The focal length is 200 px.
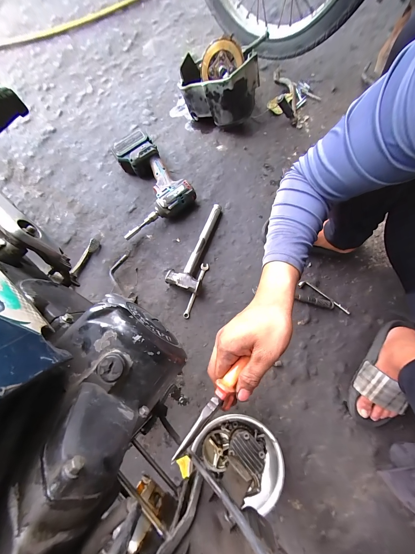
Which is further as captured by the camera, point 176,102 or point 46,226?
point 176,102

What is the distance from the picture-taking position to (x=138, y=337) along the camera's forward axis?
0.659ft

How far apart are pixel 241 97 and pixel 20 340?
2.423 ft

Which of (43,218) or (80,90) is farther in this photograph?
(80,90)

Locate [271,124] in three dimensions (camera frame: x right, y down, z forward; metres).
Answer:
(0.213, -0.505, 0.676)

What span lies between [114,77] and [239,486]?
1.142 m

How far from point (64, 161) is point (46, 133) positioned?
111mm

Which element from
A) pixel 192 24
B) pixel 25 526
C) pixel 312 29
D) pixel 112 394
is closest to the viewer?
pixel 25 526

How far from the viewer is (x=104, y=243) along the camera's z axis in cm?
59.8

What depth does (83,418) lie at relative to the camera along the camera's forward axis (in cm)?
15.0

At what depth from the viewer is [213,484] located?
7.52 inches

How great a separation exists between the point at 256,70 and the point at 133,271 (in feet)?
2.090

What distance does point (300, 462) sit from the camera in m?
0.503

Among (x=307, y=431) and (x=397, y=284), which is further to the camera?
(x=397, y=284)

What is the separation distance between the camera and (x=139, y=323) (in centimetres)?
21.6

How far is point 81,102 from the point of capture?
0.701m

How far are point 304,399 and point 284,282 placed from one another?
1.446 ft

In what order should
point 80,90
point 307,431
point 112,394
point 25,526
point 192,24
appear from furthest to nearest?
1. point 192,24
2. point 80,90
3. point 307,431
4. point 112,394
5. point 25,526

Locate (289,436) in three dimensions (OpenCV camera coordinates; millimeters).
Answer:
(205, 398, 510)

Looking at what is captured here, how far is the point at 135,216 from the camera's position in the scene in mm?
621

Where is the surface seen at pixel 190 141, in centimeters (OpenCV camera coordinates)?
(-5.6, -43.5, 65.9)

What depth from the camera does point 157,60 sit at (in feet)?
2.399

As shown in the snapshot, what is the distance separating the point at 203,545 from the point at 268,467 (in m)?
0.401
